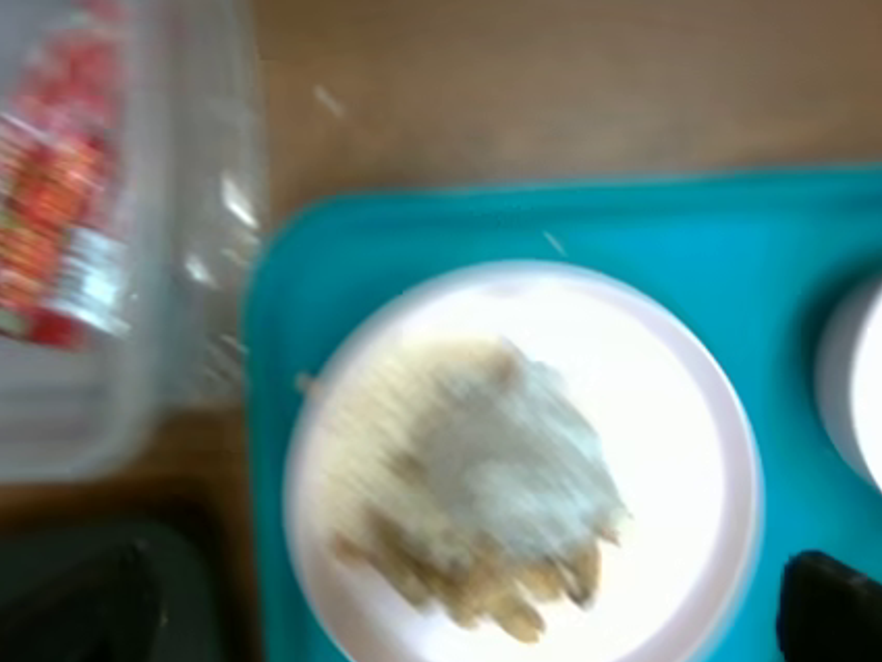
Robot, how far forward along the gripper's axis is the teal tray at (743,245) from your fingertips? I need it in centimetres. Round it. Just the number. 20
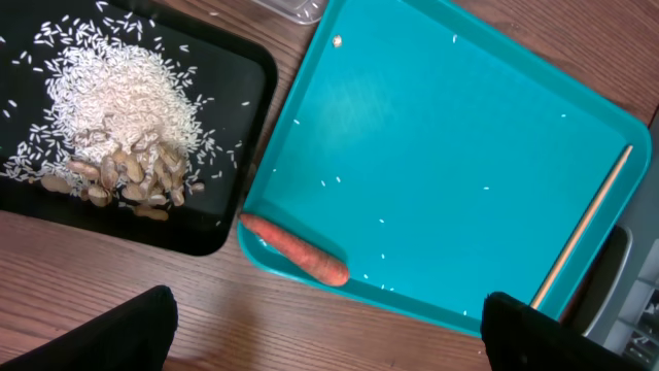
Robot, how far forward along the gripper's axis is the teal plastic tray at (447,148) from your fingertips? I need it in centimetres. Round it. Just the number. 26
